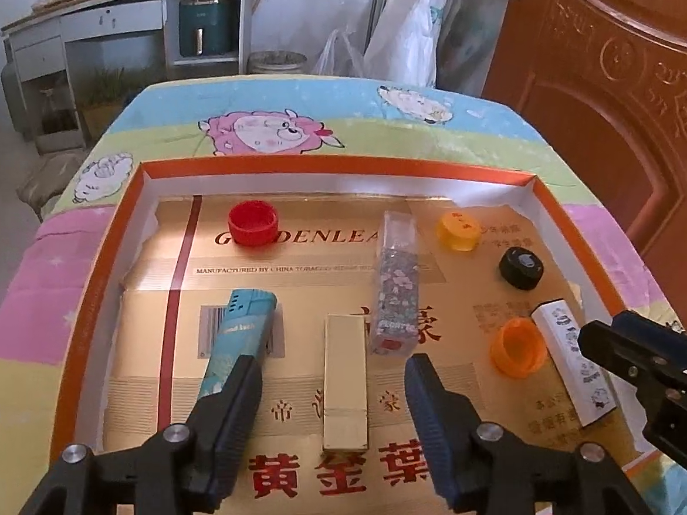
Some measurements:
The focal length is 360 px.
| the gold bar-shaped box span across | 1.7 centimetres. |
| camera depth of the gold bar-shaped box | 13.9 centimetres. |
